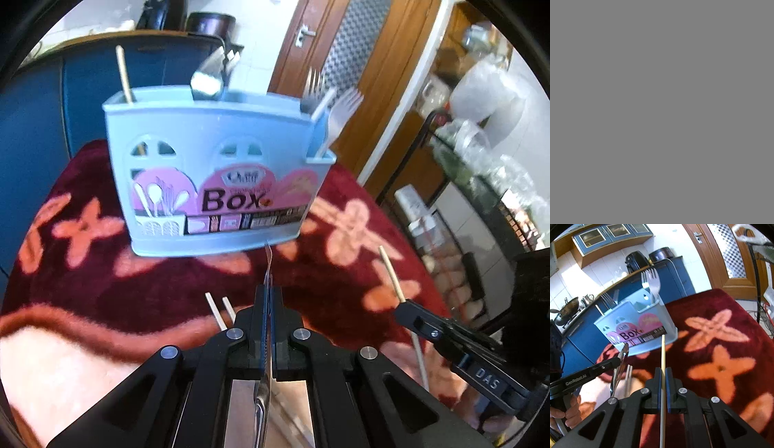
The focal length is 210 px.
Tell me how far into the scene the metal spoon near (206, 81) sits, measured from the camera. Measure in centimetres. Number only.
13.4
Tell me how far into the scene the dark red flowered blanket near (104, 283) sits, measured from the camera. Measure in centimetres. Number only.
14.3
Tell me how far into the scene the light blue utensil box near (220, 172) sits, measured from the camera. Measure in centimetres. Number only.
14.0
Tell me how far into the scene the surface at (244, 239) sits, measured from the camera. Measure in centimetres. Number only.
21.1
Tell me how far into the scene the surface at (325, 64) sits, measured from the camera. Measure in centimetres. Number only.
101.1
